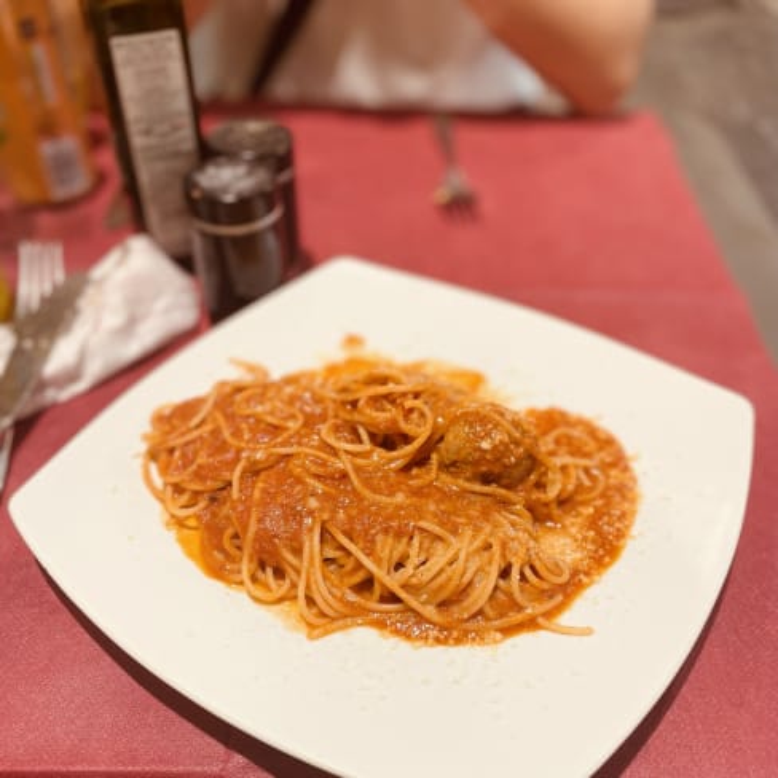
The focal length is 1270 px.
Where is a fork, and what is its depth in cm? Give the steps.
Location: (451, 172)
Edge pixels: (440, 113), (459, 211)
Apparent size = sqrt((459 - 440)^2 + (211 - 113)^2) = 100 px
Physical size: about 6.5 cm
Depth = focal length * physical size / apparent size = 1270 * 6.5 / 100 = 82.5 cm
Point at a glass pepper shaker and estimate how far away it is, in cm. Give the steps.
Location: (235, 231)
Edge pixels: (230, 157), (239, 306)
Apparent size = sqrt((239 - 230)^2 + (306 - 157)^2) = 149 px
Physical size: about 7.9 cm
Depth = focal length * physical size / apparent size = 1270 * 7.9 / 149 = 67.3 cm
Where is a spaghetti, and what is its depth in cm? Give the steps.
Location: (392, 499)
Edge pixels: (144, 466), (627, 533)
Apparent size = sqrt((627 - 144)^2 + (533 - 466)^2) = 488 px
Physical size: about 21.4 cm
Depth = focal length * physical size / apparent size = 1270 * 21.4 / 488 = 55.7 cm
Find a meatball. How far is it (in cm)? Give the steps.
Location: (487, 447)
Edge pixels: (444, 434), (534, 459)
Apparent size = sqrt((534 - 444)^2 + (459 - 434)^2) = 93 px
Physical size: about 4.1 cm
Depth = focal length * physical size / apparent size = 1270 * 4.1 / 93 = 56.0 cm
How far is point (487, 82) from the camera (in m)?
0.932
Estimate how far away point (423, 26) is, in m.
0.923
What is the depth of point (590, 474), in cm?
58.1
